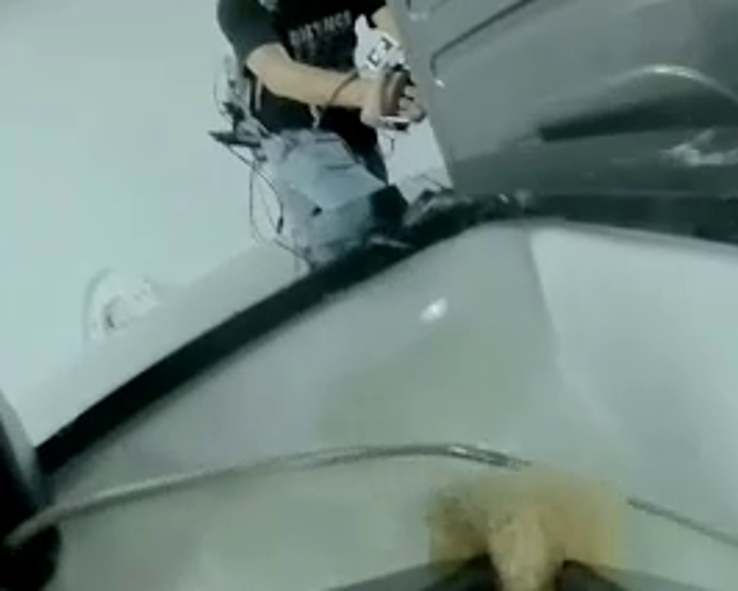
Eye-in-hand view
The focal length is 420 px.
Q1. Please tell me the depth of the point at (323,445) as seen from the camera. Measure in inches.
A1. around 7.0 in

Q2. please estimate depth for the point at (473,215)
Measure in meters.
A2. around 0.193 m

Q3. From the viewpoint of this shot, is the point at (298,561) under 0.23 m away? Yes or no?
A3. yes

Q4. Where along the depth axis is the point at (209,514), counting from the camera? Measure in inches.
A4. around 6.7 in

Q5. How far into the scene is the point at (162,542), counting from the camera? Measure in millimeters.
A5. around 167 mm

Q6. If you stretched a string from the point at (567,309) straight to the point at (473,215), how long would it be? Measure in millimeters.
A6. around 62 mm

